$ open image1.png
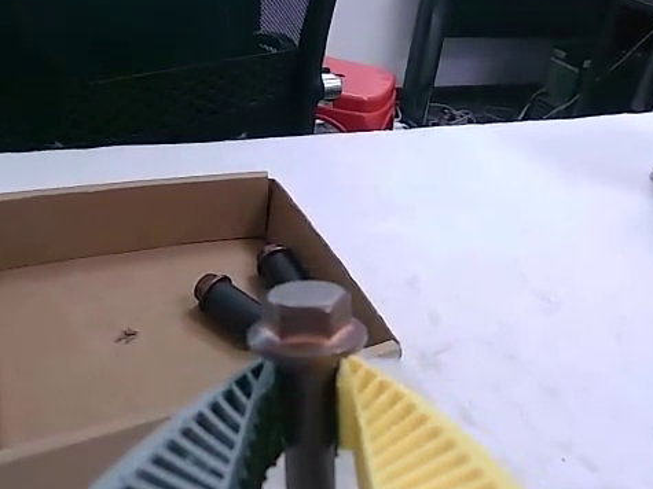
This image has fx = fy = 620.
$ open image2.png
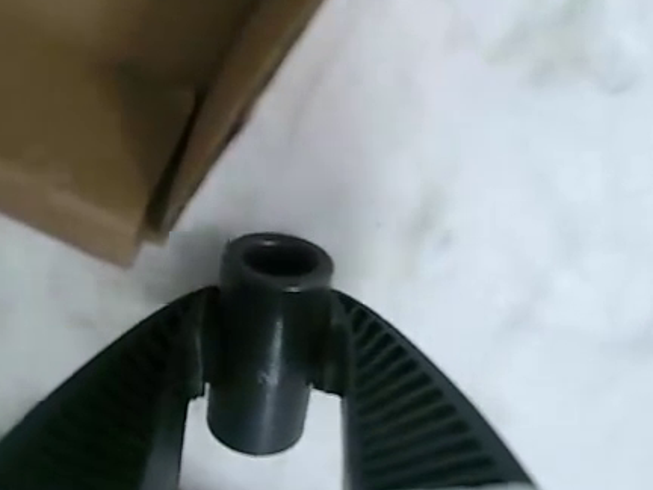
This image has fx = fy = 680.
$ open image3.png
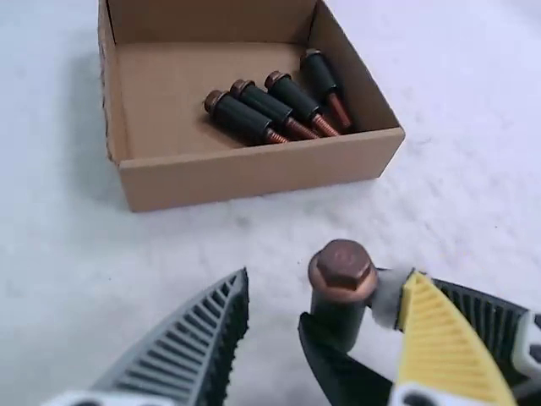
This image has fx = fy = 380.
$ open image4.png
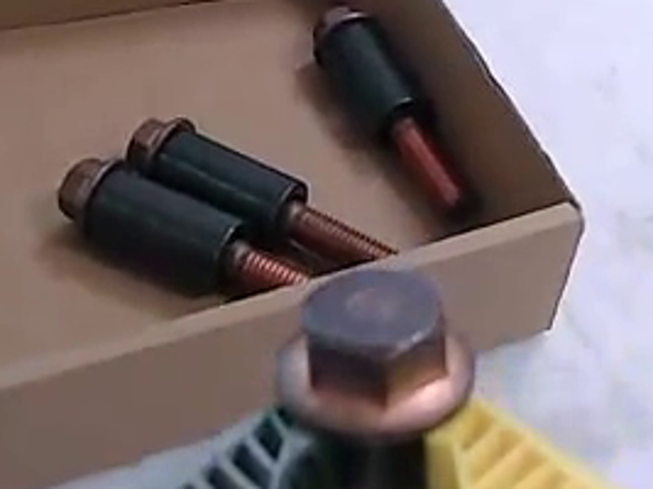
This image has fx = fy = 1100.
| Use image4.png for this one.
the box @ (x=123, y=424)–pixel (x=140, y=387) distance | 1.0 cm |
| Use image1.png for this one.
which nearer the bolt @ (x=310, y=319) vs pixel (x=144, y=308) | the bolt @ (x=310, y=319) |
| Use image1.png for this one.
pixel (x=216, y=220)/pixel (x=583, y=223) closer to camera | pixel (x=216, y=220) |
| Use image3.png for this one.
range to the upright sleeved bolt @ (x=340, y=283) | 11.5 cm |
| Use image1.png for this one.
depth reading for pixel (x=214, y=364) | 27.7 cm |
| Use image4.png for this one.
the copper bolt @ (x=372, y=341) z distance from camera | 11.0 cm |
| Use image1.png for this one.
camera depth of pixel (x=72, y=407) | 25.0 cm |
